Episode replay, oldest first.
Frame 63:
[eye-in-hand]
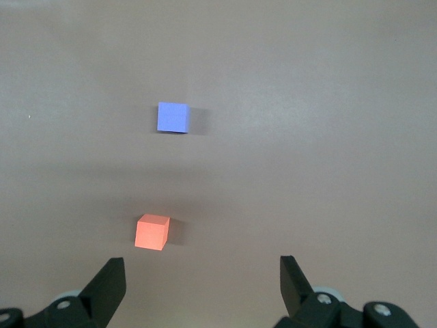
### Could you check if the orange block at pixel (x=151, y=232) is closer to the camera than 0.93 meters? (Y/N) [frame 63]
Y.

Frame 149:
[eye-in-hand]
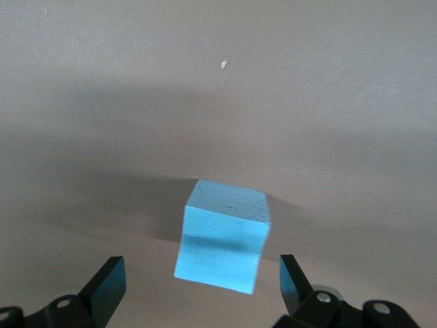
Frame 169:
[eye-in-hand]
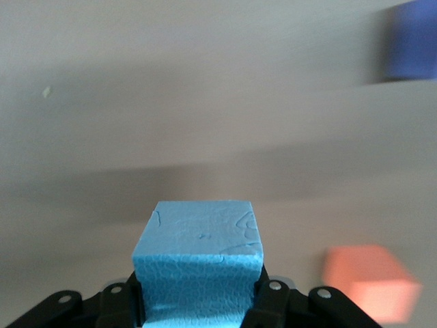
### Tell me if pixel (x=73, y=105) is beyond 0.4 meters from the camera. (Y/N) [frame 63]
Y.

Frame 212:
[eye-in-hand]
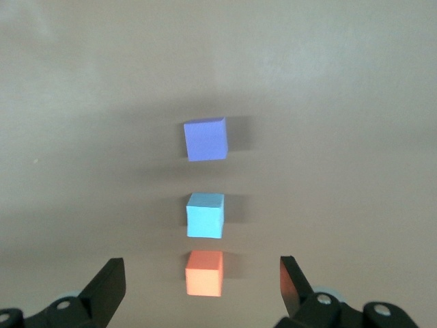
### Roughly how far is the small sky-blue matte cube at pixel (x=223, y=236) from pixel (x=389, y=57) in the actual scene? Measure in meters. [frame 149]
It's about 0.182 meters.

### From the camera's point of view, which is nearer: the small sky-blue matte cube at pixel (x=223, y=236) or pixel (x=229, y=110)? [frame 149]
It's the small sky-blue matte cube at pixel (x=223, y=236).

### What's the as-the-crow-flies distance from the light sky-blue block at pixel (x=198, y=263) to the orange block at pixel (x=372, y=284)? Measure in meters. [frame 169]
Close to 0.256 meters.

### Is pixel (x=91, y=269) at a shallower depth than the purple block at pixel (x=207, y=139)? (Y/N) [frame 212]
N.

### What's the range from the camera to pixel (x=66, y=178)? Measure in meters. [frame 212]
Looks like 0.524 meters.

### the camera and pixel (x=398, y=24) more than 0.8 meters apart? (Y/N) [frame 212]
N.

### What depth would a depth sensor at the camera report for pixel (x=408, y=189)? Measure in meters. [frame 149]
Close to 0.224 meters.

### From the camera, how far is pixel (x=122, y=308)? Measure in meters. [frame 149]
0.289 meters.

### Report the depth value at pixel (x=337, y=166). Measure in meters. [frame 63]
Pixel (x=337, y=166) sits about 0.629 meters away.

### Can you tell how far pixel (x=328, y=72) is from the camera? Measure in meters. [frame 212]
Estimated at 0.418 meters.

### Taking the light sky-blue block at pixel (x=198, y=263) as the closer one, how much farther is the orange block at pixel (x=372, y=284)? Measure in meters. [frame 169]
About 0.166 meters.

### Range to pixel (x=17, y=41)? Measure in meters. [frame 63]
Looks like 0.603 meters.

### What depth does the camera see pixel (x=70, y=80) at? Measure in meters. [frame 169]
The depth is 0.232 meters.

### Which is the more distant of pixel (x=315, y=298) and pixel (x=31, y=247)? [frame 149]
I think pixel (x=31, y=247).

